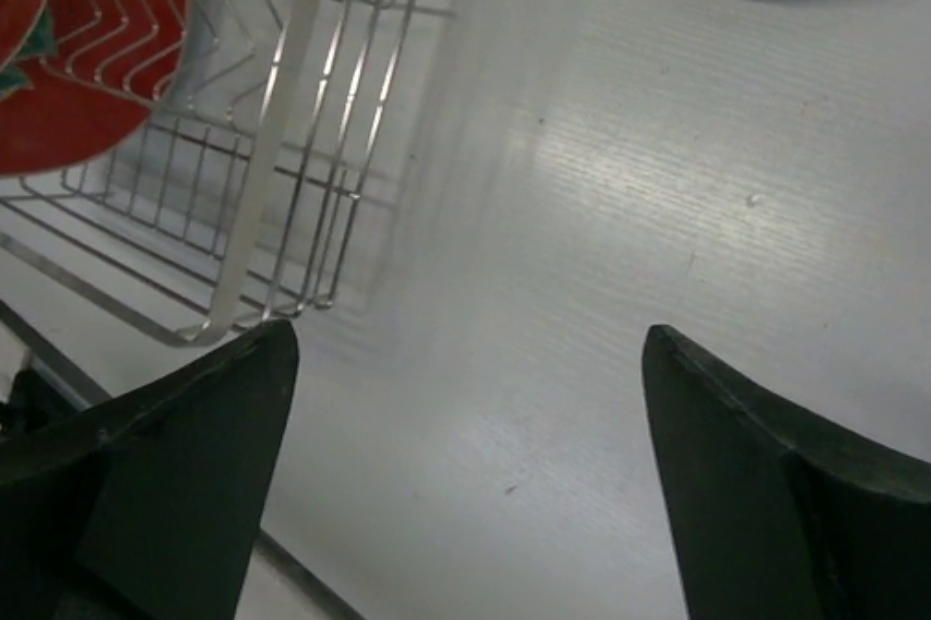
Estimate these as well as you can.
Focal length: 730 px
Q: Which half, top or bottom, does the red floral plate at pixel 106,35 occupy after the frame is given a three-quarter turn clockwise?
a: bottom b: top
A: a: bottom
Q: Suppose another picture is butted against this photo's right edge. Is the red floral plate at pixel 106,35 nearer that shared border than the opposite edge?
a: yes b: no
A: b: no
